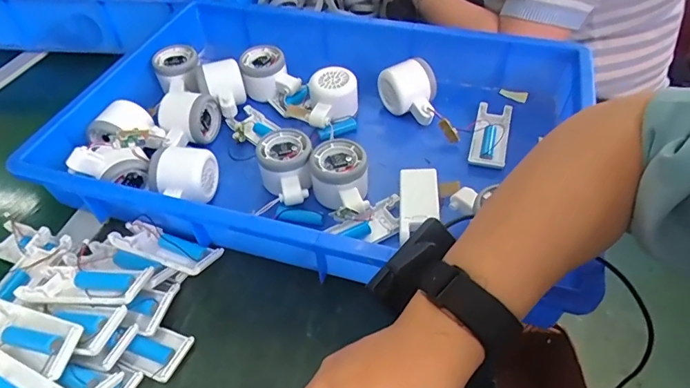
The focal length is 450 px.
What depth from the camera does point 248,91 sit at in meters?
0.579

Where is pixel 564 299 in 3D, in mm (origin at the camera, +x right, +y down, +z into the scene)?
(156, 75, 319)

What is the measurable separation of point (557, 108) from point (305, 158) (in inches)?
12.66

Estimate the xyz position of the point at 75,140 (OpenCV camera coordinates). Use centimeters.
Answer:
(-30.6, -6.1, 50.9)

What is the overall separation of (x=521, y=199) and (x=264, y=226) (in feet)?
0.664

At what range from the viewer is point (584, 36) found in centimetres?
71.3

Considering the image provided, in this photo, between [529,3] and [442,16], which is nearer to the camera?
[529,3]

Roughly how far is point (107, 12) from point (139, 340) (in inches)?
22.44

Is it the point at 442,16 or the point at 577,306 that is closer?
the point at 577,306

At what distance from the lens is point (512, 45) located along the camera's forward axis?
0.551 m

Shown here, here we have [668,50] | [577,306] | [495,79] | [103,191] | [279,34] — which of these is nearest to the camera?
[577,306]

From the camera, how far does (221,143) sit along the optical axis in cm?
54.9

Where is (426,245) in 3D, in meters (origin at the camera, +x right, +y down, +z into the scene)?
(0.056, 0.035, 0.304)

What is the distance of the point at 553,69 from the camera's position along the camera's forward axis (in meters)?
0.548

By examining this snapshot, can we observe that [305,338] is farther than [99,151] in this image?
No

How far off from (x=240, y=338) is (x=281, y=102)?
0.303 m

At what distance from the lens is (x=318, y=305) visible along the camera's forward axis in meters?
0.408

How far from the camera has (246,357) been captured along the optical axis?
1.243ft

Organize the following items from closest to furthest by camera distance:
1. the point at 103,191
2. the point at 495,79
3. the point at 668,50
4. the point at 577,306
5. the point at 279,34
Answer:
1. the point at 577,306
2. the point at 103,191
3. the point at 495,79
4. the point at 279,34
5. the point at 668,50

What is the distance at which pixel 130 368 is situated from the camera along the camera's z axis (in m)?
0.365

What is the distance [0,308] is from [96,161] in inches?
6.16

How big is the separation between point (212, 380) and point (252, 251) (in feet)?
0.393

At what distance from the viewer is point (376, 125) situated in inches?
22.17
